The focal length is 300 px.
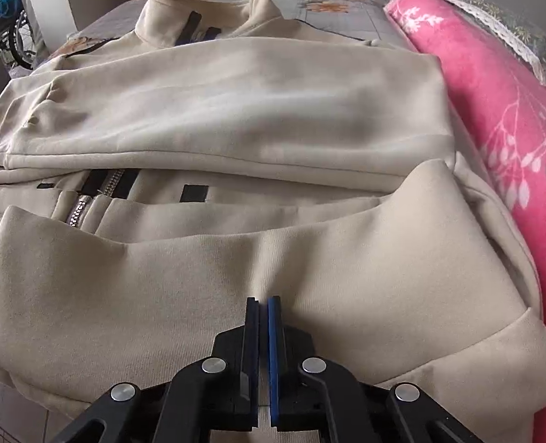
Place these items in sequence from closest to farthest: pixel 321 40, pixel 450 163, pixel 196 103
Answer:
pixel 450 163 < pixel 196 103 < pixel 321 40

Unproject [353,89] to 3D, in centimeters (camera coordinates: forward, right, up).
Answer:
(20.8, 6.2, 10.4)

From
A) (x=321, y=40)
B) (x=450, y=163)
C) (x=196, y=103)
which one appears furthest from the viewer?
(x=321, y=40)

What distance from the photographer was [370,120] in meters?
0.182

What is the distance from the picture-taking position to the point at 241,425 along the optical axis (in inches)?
2.39

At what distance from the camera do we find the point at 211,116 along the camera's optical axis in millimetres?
169

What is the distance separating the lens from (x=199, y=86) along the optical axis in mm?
213

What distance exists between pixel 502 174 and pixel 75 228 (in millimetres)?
318

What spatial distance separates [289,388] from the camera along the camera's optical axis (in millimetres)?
72

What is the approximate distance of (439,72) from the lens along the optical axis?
228 millimetres

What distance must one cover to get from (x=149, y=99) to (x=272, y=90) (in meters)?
0.099

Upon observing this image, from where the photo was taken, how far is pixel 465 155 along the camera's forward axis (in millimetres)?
185

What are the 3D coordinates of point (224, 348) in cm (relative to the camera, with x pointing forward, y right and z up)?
(8.9, -1.6, -4.1)

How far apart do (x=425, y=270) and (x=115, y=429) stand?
0.129m

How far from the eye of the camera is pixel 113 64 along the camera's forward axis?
0.234 meters

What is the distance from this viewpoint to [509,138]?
202 mm

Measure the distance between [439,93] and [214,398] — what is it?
260 millimetres

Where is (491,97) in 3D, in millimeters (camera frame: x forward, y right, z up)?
(232, 235, 137)

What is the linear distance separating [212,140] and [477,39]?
42.9 cm

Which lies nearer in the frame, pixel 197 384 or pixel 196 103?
pixel 197 384

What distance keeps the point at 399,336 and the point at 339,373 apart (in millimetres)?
56

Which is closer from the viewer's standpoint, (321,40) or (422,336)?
(422,336)

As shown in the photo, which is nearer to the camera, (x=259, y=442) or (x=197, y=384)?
(x=197, y=384)
